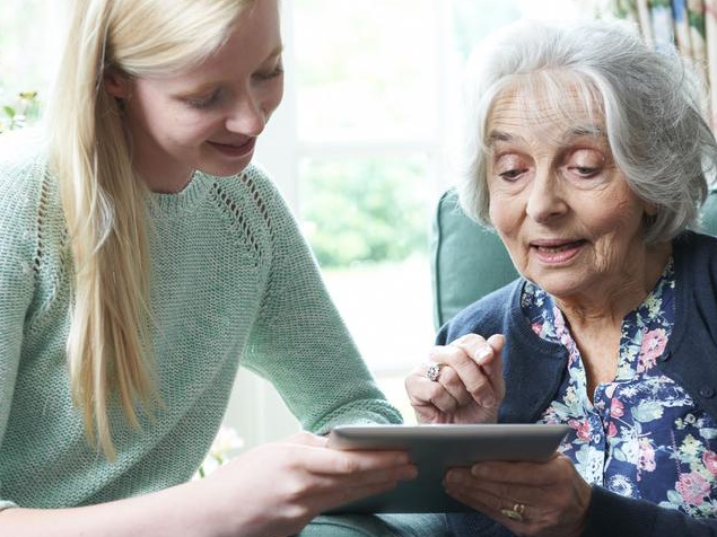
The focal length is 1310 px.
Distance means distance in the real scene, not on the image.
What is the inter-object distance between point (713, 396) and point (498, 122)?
0.42 metres

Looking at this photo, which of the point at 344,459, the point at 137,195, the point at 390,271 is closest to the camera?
the point at 344,459

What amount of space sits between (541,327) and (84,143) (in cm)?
67

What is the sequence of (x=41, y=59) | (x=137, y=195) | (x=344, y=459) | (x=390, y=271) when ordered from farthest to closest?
(x=390, y=271) > (x=41, y=59) > (x=137, y=195) > (x=344, y=459)

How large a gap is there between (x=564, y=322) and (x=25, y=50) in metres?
1.70

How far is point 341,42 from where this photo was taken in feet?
10.6

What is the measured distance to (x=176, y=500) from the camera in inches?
49.0

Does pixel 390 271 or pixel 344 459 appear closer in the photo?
pixel 344 459

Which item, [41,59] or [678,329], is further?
[41,59]

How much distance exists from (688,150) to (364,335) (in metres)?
1.81

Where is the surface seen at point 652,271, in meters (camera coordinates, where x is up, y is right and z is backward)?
(0.00, 0.37, -1.67)

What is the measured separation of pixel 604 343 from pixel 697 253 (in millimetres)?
161

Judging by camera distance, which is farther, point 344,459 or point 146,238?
point 146,238

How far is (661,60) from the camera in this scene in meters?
1.63

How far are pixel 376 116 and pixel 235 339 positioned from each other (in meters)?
1.76

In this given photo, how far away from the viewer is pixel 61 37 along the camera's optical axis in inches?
54.3

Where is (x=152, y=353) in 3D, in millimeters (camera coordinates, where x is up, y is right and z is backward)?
(-96, -231, -1469)

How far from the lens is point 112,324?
1389 millimetres

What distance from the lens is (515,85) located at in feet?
5.29

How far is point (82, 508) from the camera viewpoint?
4.17ft

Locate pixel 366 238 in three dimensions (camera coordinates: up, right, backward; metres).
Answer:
(0.09, 0.02, -3.74)

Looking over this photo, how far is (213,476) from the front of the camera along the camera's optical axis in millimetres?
1264

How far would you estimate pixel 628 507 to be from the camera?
4.78ft
